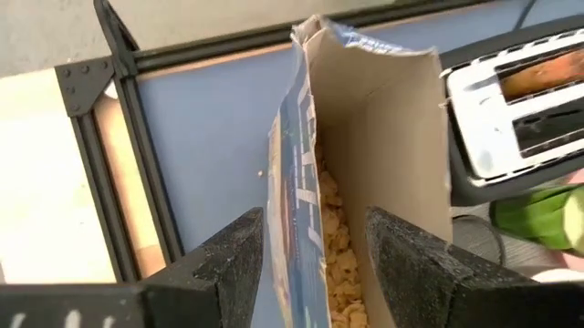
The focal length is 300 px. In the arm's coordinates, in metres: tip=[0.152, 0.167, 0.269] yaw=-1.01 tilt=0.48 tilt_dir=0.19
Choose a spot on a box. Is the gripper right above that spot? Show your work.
Box: pixel (366, 92)
Spot straight below the gripper: (263, 202)
Offset right in the picture ≈ 0.057 m
Offset up in the picture ≈ 0.083 m
Picture right, in the arm's axes = (cos(yaw), sin(yaw)) = (cos(-1.01), sin(-1.01)) = (0.532, -0.847)
Picture up, in the arm's axes = (-sin(yaw), cos(yaw)) = (0.847, 0.532)
Move = offset right × picture right + offset up × picture up = 0.057 × (0.532, -0.847) + 0.083 × (0.847, 0.532) = (0.101, -0.004) m
Target = tip + move = (0.152, 0.167) + (0.101, -0.004) = (0.253, 0.163) m
Length of the move = √(0.101² + (-0.004)²) = 0.101 m
Lined up (within 0.02 m)? 0.101 ≥ 0.02, so no
